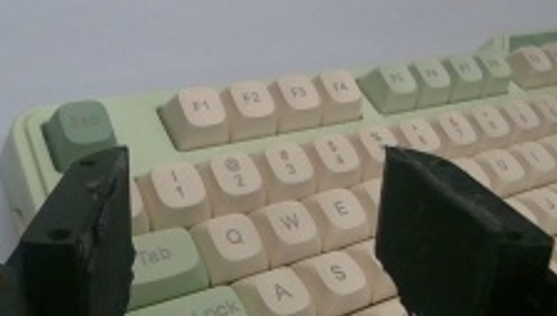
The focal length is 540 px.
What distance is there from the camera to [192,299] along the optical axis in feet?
0.422

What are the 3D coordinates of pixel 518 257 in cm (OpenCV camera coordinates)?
(3.1, 1.3, 7.5)

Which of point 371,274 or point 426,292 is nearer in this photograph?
point 426,292

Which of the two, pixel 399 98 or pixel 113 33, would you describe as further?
pixel 113 33

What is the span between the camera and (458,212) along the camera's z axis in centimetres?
8.3

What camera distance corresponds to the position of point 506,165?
0.207 meters

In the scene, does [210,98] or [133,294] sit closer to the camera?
[133,294]

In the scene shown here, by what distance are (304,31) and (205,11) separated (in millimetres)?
56

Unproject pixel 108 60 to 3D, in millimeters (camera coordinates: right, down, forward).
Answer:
(-76, -43, 235)

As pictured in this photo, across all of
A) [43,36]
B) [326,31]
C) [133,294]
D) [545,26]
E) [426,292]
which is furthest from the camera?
[545,26]

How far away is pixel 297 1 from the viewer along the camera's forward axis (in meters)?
0.327

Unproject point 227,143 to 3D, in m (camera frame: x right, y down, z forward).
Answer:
(-0.017, -0.005, 0.175)

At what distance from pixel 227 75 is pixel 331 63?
6.3 centimetres

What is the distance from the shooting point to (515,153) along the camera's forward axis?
21.6 cm

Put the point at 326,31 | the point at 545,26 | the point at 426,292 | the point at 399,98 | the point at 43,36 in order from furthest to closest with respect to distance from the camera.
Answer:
the point at 545,26, the point at 326,31, the point at 43,36, the point at 399,98, the point at 426,292

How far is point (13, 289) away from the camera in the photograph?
0.209 ft

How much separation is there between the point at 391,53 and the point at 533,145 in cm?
11.3

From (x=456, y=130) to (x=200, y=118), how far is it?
9.8 centimetres

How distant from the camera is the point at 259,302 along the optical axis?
0.441ft

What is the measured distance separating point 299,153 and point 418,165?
3.10 inches

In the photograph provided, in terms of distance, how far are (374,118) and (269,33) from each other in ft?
0.344

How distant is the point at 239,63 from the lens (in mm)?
264

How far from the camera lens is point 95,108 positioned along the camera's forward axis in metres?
0.153
